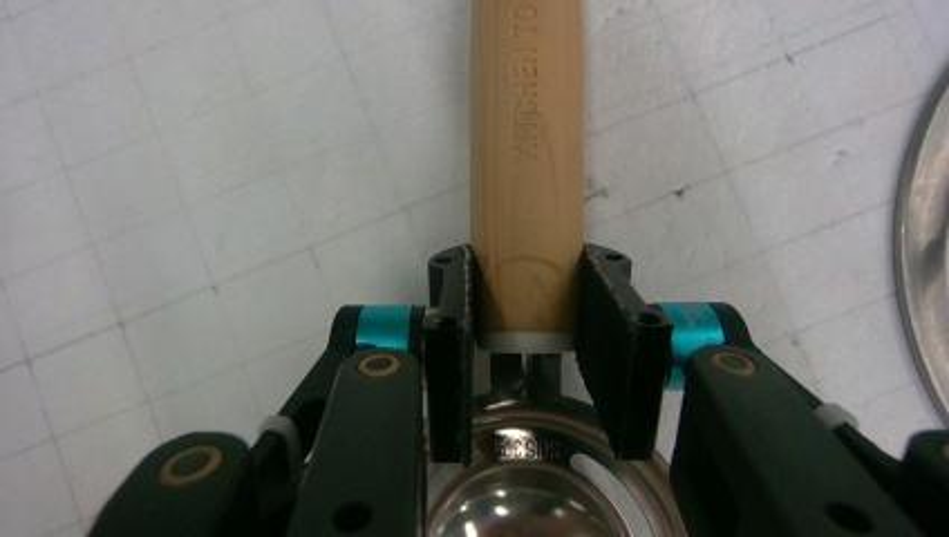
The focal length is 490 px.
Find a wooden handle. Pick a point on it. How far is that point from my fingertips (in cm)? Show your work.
Where the fingertips would meet: at (512, 296), depth ≈ 11.2 cm
Wooden handle: at (524, 30), depth ≈ 8.7 cm
Forward = object depth - fingertip depth = 8.7 - 11.2 = -2.5 cm
Right of the fingertips ≈ 0.0 cm
Down from the fingertips ≈ -4.9 cm
Distance = sqrt(forward^2 + right^2 + down^2) = sqrt((-2.5)^2 + 0.0^2 + (-4.9)^2) = 5.5 cm
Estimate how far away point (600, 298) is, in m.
0.07
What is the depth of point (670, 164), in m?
0.11
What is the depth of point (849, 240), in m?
0.11
